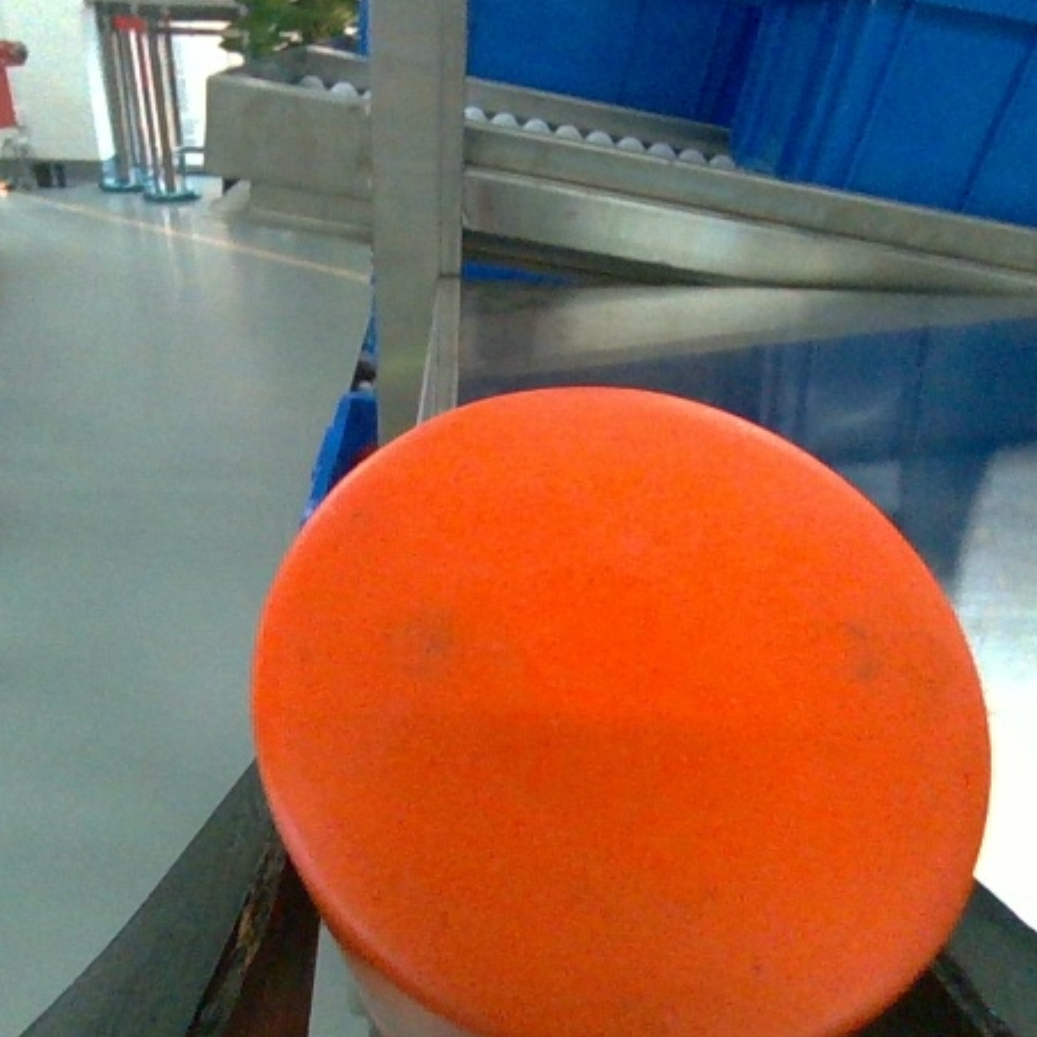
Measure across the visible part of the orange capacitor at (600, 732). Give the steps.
Physical size ≈ 5.0 cm
Edges: (257, 732), (985, 732)
Size in pixels = 985 − 257 = 728 px
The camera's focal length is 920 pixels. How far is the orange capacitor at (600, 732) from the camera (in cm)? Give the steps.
Distance from the camera = focal length × physical size ÷ size in pixels = 920 × 5.0 ÷ 728 = 6.3 cm
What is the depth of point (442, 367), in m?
0.537
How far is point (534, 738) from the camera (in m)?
0.064
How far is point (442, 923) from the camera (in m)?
0.061
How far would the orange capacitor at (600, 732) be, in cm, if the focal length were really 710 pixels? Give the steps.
Distance from the camera = focal length × physical size ÷ size in pixels = 710 × 5.0 ÷ 728 = 4.9 cm
